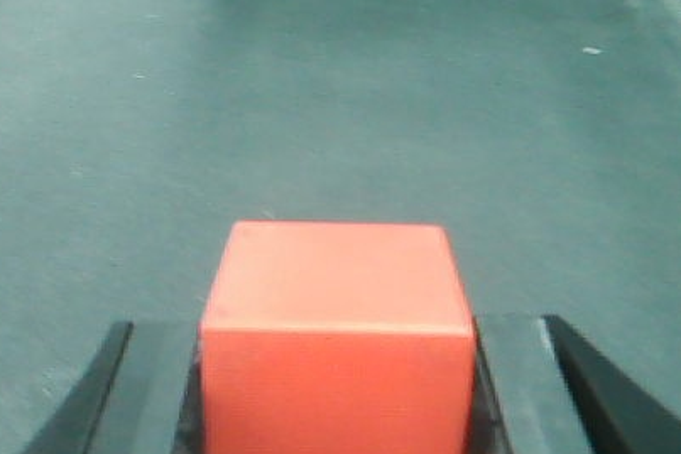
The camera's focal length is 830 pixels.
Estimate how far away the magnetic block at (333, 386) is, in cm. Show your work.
Actual size ≈ 3.3 cm
Edge pixels: (202, 384), (472, 389)
Size in pixels = √((472 - 202)² + (389 - 384)²) = 270 px
Depth = focal length · actual size / size in pixels = 830 · 3.3 / 270 = 10.1 cm
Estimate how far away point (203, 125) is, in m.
0.545
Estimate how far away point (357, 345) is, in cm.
9.9
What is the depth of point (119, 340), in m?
0.105
